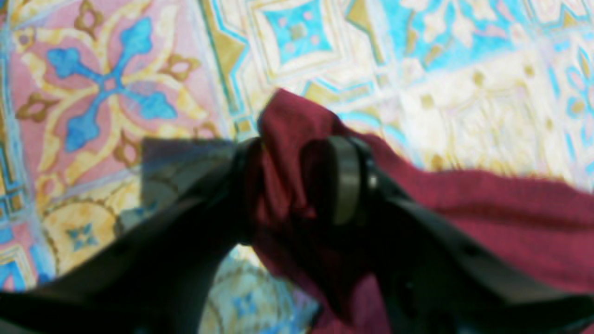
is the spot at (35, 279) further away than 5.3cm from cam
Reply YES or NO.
YES

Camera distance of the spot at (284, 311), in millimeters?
It's about 120mm away.

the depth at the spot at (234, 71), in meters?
Maybe 0.128m.

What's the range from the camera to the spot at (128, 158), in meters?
About 0.122m from the camera.

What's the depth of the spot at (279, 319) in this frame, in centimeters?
I'd estimate 12.0cm.

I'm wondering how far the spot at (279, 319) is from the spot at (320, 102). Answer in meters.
roughly 0.108m

